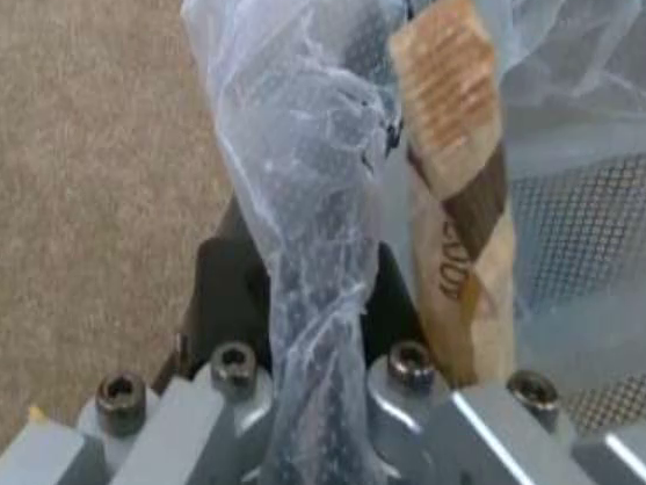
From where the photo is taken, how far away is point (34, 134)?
39.7cm

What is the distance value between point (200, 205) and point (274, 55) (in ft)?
1.12

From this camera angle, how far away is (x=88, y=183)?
399 mm

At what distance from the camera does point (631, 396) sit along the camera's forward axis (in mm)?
226

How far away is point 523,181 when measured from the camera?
200mm

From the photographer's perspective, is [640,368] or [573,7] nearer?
[573,7]

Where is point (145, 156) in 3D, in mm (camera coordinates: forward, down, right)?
(435, -52, -142)

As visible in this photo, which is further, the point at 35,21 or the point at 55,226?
the point at 35,21

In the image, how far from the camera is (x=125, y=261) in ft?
1.26

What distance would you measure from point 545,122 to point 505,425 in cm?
11.5

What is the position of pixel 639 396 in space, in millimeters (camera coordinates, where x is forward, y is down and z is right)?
(225, 42, 114)

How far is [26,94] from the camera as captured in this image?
409 millimetres

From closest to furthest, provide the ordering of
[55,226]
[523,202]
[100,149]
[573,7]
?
1. [573,7]
2. [523,202]
3. [55,226]
4. [100,149]

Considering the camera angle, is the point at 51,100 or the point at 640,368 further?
the point at 51,100

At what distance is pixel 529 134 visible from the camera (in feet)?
0.61

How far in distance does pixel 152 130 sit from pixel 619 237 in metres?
0.35

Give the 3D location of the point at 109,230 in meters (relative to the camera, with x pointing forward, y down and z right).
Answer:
(0.391, -0.007, -0.155)

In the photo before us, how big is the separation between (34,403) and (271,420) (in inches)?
11.00

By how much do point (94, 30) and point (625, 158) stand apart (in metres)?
0.42

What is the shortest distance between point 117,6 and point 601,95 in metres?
0.44

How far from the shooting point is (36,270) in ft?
1.16

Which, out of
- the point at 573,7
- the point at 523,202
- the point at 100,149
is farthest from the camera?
the point at 100,149

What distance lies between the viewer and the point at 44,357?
13.00 inches
